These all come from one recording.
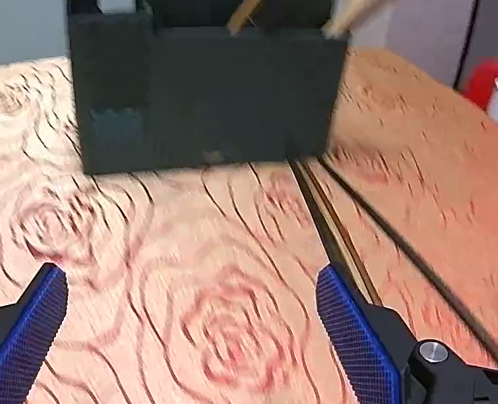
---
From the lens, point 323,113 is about 13 inches away.
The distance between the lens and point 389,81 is 21 inches.
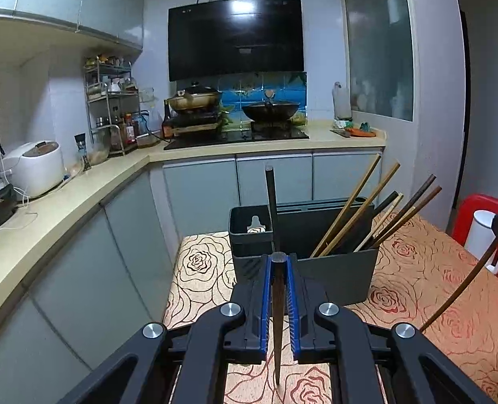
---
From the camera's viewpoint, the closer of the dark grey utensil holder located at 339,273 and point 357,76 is the dark grey utensil holder located at 339,273.
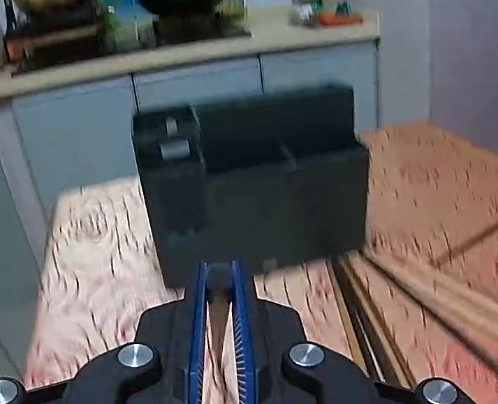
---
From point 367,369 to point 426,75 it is 37 inches.
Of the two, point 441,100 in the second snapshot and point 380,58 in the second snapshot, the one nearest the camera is point 441,100 in the second snapshot.
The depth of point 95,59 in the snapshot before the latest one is 39 inches.
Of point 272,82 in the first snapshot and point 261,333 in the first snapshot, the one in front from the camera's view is point 261,333 in the first snapshot.
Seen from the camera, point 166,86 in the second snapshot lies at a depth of 59 inches.
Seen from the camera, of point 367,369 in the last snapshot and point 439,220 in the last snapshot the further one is point 439,220 in the last snapshot.
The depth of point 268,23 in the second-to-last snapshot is 48 inches.
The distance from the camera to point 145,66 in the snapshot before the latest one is 56 inches.
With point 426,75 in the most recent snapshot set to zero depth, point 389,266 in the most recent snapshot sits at -25 inches.
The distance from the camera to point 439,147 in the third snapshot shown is 25 inches.
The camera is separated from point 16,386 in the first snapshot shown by 3 inches.
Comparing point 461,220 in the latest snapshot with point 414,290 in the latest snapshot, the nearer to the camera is point 414,290 in the latest snapshot.
